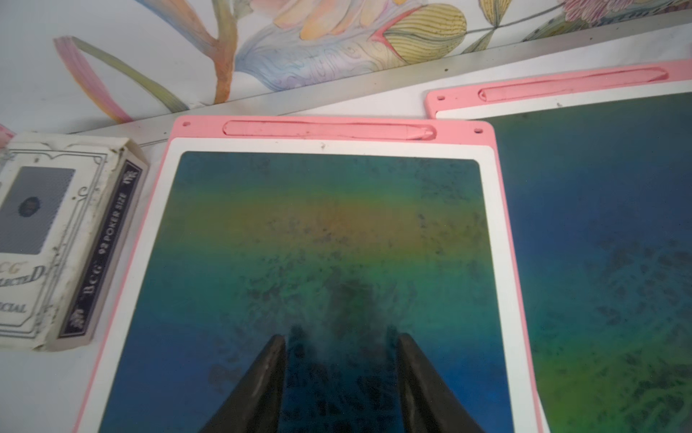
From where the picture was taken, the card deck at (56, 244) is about 11.4 cm away.
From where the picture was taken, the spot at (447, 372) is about 10.4 cm away.
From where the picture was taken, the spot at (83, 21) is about 12.1 cm away.
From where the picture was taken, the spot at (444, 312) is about 11.2 cm away.
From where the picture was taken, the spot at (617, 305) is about 11.2 cm away.
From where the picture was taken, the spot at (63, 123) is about 16.5 cm away.
